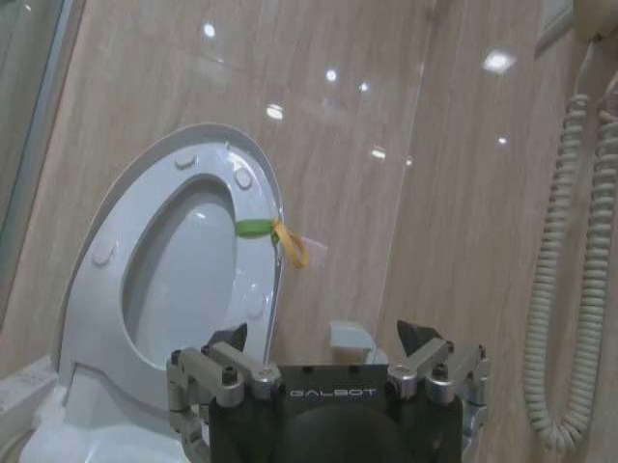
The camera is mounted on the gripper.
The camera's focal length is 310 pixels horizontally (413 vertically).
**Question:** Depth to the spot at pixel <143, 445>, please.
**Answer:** Around 50.6 cm.

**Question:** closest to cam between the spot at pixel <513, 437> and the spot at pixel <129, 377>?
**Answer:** Pretty sure it's the spot at pixel <513, 437>.

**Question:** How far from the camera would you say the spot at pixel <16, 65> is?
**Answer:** Around 82.9 cm.

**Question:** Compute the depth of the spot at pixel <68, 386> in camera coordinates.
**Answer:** About 50.6 cm from the camera.

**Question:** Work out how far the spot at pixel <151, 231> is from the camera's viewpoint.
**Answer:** Somewhere near 63.7 cm.

